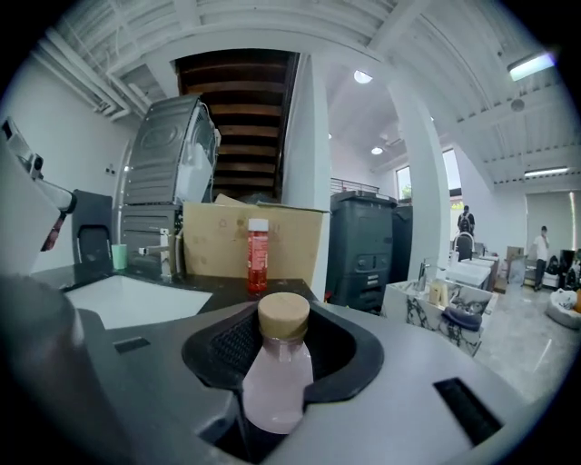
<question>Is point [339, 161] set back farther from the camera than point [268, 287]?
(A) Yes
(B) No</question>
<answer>(A) Yes</answer>
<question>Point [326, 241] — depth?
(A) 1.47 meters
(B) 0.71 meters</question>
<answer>(B) 0.71 meters</answer>
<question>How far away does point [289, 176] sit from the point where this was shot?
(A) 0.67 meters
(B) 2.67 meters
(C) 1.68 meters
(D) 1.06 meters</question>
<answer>(C) 1.68 meters</answer>
